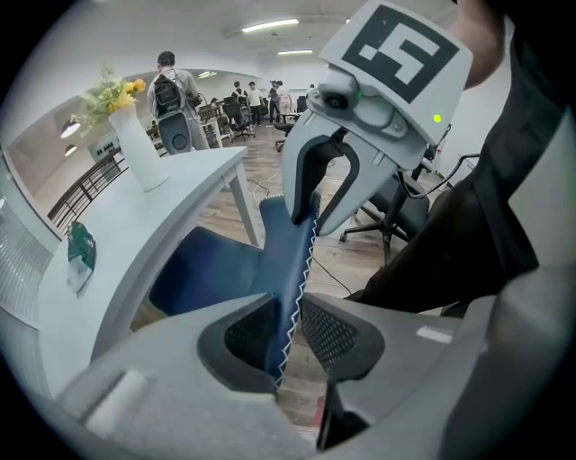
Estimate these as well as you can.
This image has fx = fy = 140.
### How big is the depth gap between point <261, 180> and point <350, 304> (cm)? No need to be exact.
167

### How big is the depth gap between point <369, 223> and point <383, 236> (cm)? No need to be exact.
33

### How big is the depth gap between point <213, 114> and point <383, 123> (cm)? No need to be exact.
293

### What's the depth of point <292, 132> in this frame (cm)? No need to be exact.
11

### I'm wondering how far point <383, 236> is from point <350, 304>. In cm, please. No need to be exact.
104

### What's the straight distance from point <261, 180> over to point <292, 132> (cm)? No need to be exact.
175

